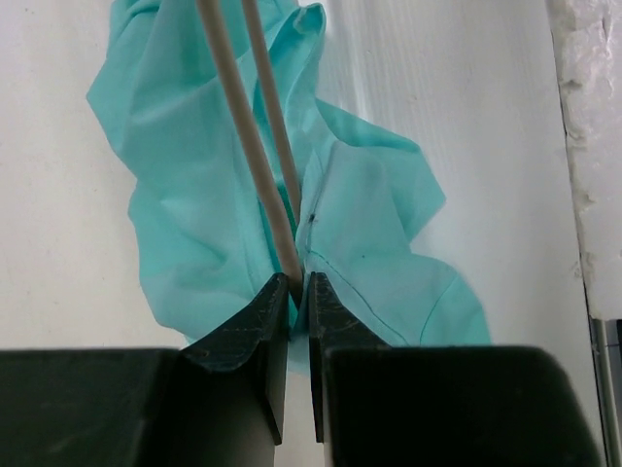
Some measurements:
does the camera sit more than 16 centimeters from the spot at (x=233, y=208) Yes
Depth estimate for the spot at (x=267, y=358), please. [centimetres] 7.4
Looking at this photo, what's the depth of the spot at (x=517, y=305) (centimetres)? 28.4
